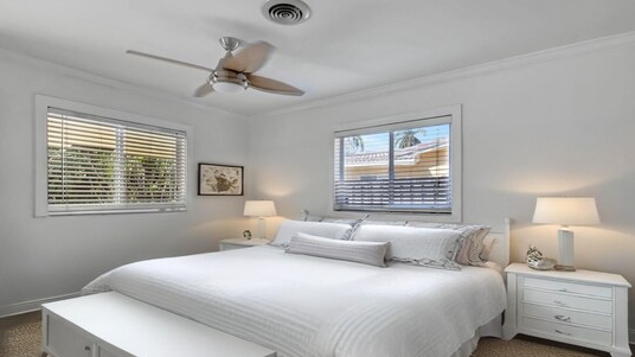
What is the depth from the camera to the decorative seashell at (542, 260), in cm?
293.5
